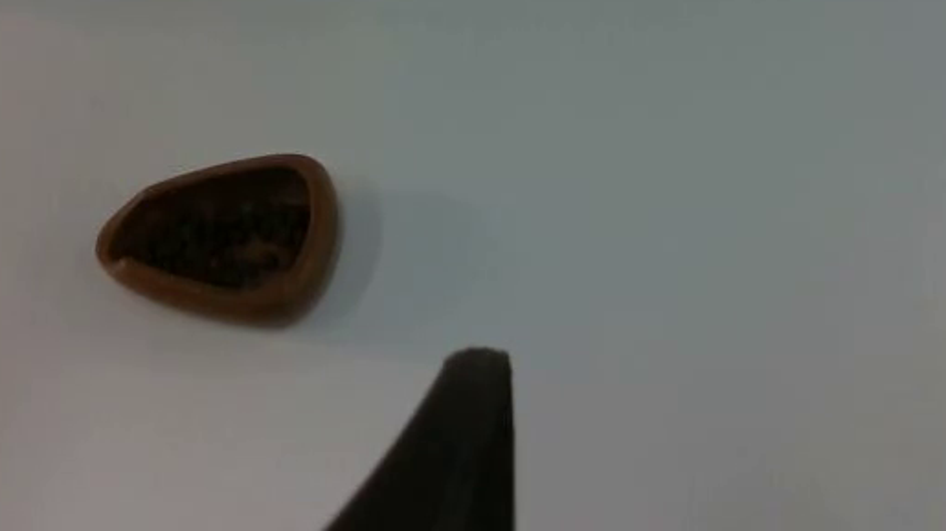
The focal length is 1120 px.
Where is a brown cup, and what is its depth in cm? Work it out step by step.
Position in the image: (285, 180)
Edges: (98, 238), (335, 238)
Apparent size = 335 − 98 = 237 px
Real size ≈ 9.7 cm
Depth = focal length × real size / apparent size = 1120 × 9.7 / 237 = 45.8 cm
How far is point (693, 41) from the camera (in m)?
0.533
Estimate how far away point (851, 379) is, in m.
0.417
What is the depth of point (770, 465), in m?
0.397
